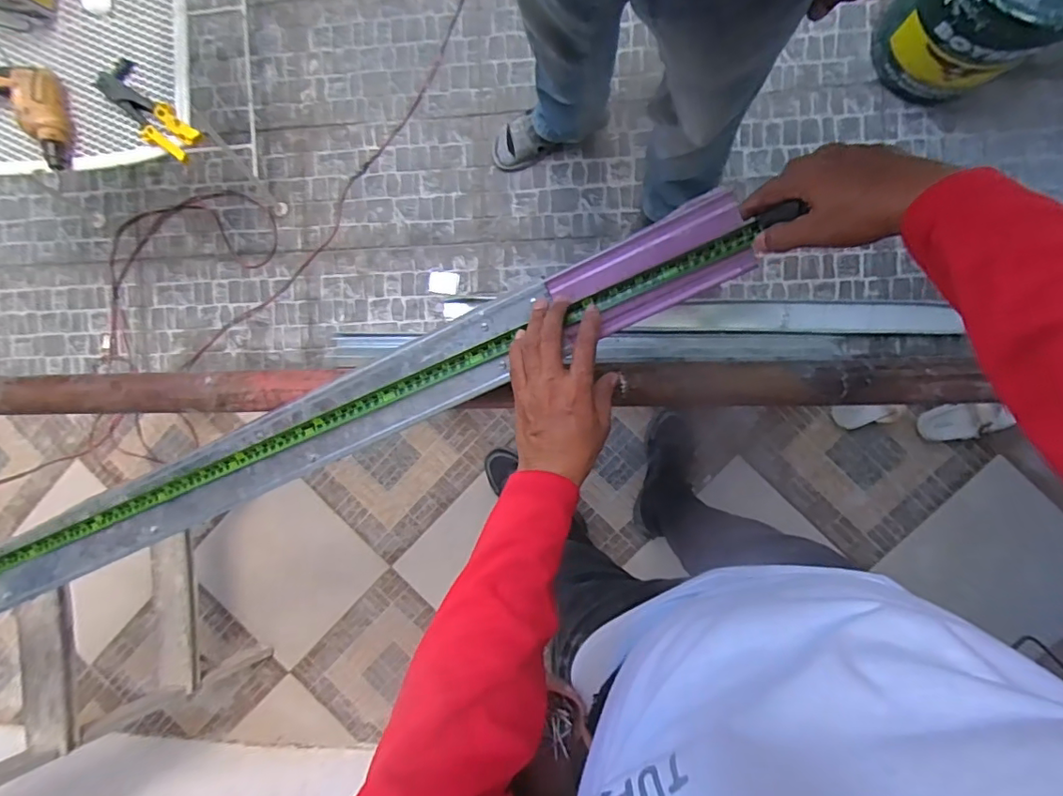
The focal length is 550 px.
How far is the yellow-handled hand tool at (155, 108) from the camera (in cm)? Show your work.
Edges: (101, 72), (186, 161)
True size across the view ≈ 23.1 cm
Size in the image = √((186 − 101)² + (161 − 72)²) = 123 px
Distance = focal length × true size / size in the image = 550 × 23.1 / 123 = 103.3 cm
